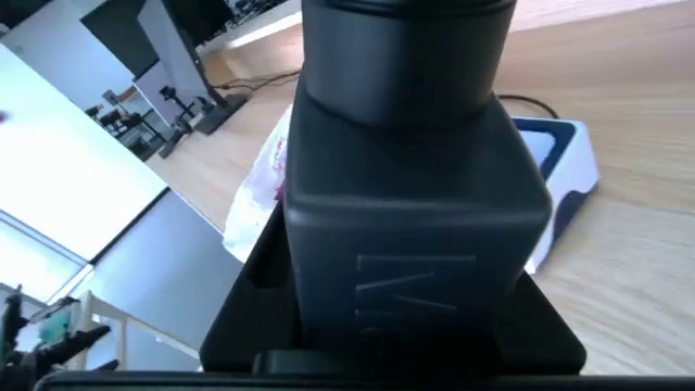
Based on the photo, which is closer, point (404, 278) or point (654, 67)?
point (404, 278)

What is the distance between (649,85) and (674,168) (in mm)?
120

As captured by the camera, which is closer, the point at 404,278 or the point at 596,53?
the point at 404,278

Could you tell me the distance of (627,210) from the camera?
276 mm

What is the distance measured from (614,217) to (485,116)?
11.14 inches

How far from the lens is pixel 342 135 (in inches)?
2.41

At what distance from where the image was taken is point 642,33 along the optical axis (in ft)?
1.33

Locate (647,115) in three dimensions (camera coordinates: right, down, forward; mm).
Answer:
(279, -72, 327)

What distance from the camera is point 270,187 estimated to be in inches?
19.77

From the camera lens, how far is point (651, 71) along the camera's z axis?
0.36 metres

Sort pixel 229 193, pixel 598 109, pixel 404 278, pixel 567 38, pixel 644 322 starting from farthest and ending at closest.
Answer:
pixel 229 193, pixel 567 38, pixel 598 109, pixel 644 322, pixel 404 278

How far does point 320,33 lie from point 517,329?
0.07 m

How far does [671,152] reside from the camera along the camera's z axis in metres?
0.29

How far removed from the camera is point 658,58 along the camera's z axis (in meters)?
0.37

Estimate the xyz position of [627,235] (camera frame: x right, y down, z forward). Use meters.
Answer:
(0.210, 0.031, 0.264)

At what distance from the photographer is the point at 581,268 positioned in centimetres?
26.5

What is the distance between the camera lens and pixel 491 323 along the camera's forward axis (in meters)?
0.07

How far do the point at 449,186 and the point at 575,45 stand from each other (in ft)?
1.73

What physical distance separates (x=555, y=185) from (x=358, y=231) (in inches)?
10.43

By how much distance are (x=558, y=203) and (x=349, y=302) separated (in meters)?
0.27

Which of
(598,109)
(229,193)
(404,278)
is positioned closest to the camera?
(404,278)

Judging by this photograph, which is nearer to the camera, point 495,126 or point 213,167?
point 495,126

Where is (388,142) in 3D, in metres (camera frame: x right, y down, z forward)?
(0.007, -0.009, 0.060)
